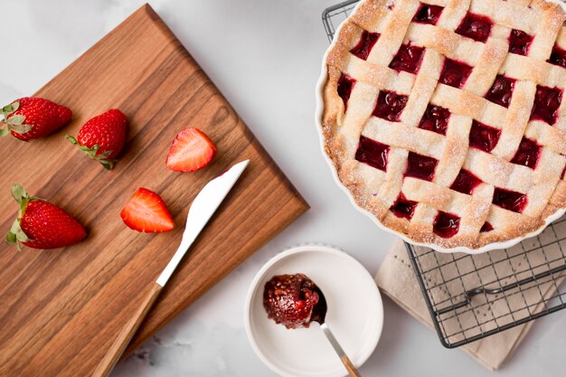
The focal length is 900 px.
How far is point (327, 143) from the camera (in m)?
0.61
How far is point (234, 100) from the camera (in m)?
0.70
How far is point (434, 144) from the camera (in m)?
0.60
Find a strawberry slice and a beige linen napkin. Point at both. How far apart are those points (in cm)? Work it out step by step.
Strawberry slice: at (146, 212), depth ≈ 67.0 cm
Beige linen napkin: at (487, 276), depth ≈ 67.6 cm
Difference across the image ≈ 26.0 cm
Depth difference = 67.6 − 67.0 = 0.6 cm
Straight-line distance = √(difference across the image² + depth difference²) = √(26.0² + 0.6²) = 26.0 cm
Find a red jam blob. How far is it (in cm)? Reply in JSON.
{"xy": [290, 300], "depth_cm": 65.6}
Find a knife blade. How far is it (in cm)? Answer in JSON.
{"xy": [202, 213], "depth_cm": 67.3}
